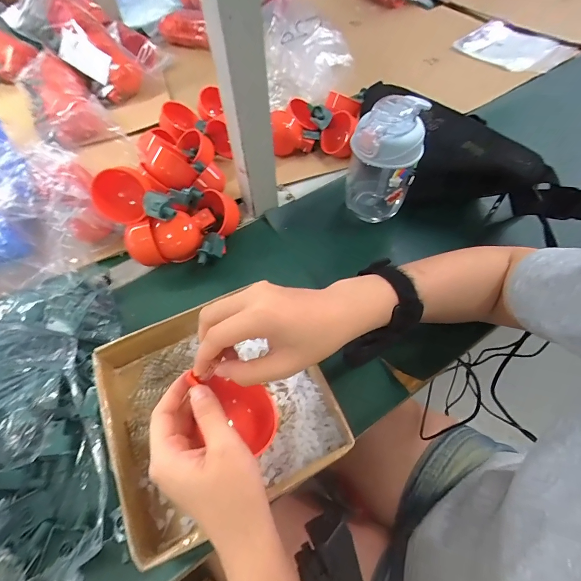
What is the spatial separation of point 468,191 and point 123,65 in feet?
2.065

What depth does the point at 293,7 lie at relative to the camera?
2.552ft

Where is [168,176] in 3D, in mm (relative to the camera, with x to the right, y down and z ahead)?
(-157, -147, 423)

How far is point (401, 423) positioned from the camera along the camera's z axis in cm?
49.5

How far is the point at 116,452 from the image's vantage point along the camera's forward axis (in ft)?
0.925

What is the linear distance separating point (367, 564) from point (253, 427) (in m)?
0.294

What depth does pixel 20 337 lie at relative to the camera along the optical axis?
13.17 inches

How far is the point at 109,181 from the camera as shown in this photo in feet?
1.234

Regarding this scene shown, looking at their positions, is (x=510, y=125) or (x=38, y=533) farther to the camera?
(x=510, y=125)

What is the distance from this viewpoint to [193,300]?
42.5cm

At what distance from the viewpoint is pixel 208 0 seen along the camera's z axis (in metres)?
0.277

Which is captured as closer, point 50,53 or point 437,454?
point 437,454

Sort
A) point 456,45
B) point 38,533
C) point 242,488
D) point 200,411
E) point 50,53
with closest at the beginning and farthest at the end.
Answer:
point 242,488, point 200,411, point 38,533, point 50,53, point 456,45

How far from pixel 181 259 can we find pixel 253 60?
237mm

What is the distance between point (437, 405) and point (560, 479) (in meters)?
0.440

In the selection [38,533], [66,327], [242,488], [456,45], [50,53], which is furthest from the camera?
[456,45]

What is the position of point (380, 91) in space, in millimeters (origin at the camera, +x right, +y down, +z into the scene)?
(145, -324, 533)

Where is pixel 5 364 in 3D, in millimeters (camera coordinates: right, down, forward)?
(-272, 71, 313)

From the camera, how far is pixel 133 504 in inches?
10.47

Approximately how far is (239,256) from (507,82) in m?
0.758

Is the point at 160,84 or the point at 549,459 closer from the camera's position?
the point at 549,459

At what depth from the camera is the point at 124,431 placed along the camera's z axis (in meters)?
0.303

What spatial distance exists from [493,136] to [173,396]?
48.7 cm
